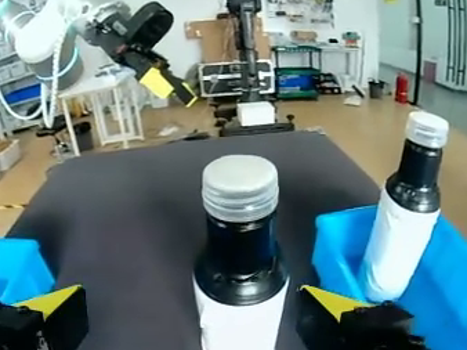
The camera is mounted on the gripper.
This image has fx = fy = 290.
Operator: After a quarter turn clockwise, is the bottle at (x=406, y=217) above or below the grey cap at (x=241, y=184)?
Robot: below
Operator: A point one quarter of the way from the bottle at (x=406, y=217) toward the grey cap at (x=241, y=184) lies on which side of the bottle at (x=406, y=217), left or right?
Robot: left
